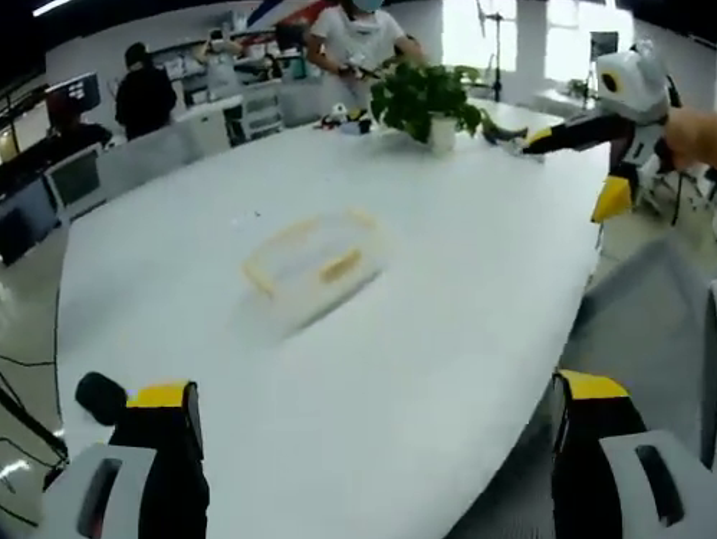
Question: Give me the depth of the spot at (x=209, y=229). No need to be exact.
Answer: Approx. 59 cm

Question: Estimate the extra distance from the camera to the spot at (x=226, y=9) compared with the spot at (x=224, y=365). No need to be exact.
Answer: Approx. 297 cm

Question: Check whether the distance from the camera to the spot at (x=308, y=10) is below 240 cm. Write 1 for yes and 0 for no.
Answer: 0

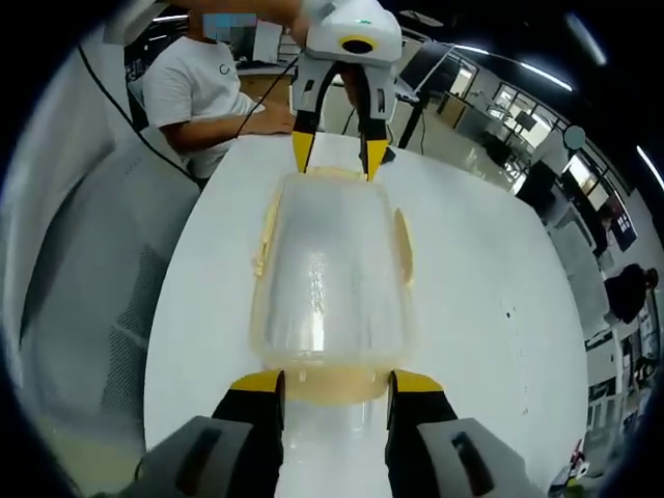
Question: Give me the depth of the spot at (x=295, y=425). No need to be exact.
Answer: Approx. 19 cm

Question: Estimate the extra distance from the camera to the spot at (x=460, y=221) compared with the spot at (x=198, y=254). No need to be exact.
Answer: Approx. 16 cm

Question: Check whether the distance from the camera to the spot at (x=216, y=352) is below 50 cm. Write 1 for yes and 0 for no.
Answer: 1

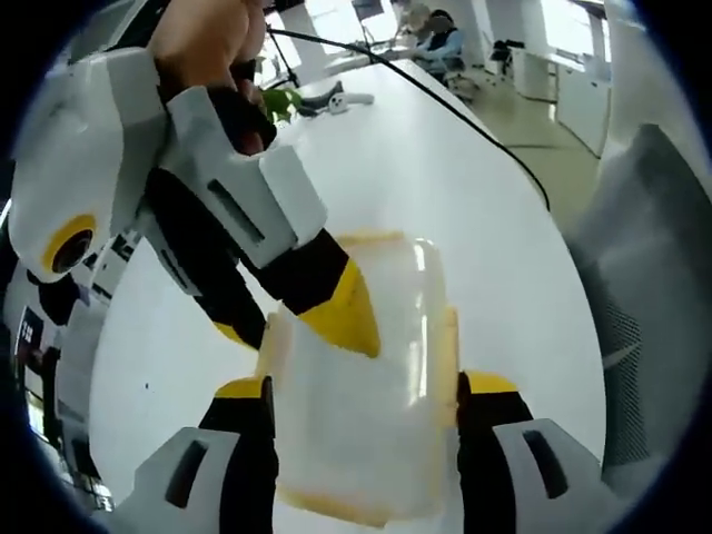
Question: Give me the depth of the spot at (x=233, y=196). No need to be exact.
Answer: Approx. 6 cm

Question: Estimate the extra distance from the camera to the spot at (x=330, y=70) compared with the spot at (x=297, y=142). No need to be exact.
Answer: Approx. 156 cm

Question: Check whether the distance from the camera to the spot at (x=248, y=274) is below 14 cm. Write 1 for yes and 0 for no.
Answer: 0

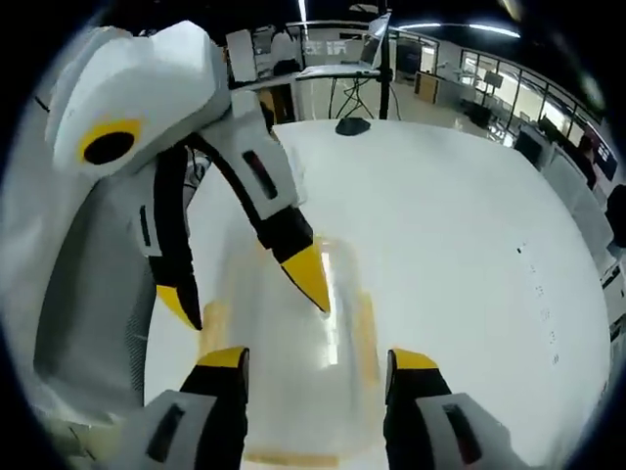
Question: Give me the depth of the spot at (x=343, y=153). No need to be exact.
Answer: Approx. 39 cm

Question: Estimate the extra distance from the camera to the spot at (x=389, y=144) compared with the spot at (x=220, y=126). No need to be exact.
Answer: Approx. 33 cm

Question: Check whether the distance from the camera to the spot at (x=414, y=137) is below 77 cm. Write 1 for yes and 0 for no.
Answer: 1

